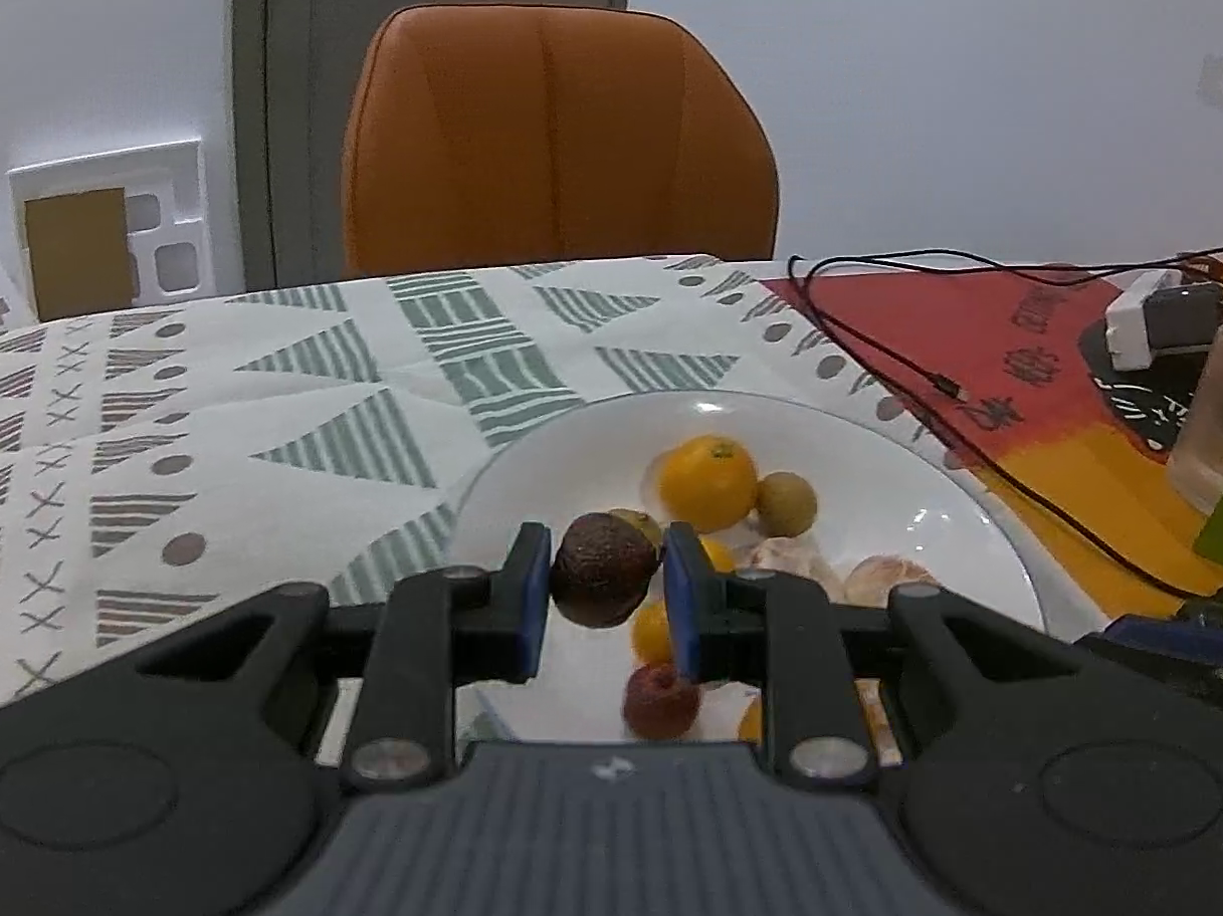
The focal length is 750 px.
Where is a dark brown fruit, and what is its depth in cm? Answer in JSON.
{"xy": [605, 569], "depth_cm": 13.0}
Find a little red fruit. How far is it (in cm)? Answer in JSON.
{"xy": [662, 700], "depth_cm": 20.1}
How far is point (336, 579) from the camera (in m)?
0.245
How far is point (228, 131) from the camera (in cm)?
137.3
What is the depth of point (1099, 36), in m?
0.649
